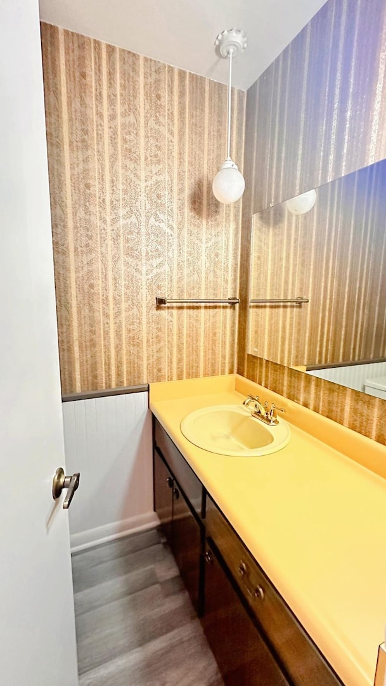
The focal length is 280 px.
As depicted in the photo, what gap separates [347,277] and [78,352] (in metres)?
1.17

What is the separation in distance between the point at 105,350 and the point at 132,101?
114cm

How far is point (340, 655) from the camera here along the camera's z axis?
437 mm

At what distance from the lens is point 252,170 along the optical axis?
4.66ft

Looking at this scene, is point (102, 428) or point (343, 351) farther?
point (102, 428)

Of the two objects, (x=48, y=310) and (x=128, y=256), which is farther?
(x=128, y=256)

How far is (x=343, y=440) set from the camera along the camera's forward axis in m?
0.99

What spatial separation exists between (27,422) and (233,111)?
5.56ft

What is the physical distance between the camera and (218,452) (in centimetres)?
98

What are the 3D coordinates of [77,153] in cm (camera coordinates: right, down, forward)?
(-50, -82, 118)

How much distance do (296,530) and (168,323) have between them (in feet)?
3.39

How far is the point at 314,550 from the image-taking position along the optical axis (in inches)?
24.1

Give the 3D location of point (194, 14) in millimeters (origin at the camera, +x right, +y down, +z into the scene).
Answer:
(4, -1228, 1016)

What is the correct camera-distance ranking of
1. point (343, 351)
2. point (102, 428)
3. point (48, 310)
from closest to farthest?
point (48, 310) → point (343, 351) → point (102, 428)

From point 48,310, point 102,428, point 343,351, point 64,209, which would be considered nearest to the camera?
point 48,310

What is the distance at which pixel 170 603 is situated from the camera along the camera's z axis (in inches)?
48.1

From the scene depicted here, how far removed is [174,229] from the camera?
4.54ft

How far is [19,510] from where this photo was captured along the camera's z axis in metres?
0.45

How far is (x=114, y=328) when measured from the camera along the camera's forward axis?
1.35 meters

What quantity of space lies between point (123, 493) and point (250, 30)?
2198mm

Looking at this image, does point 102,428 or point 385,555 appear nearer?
point 385,555

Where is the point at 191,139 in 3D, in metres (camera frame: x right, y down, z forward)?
(-0.01, -1.00, 1.34)

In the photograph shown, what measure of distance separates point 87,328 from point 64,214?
1.66 feet
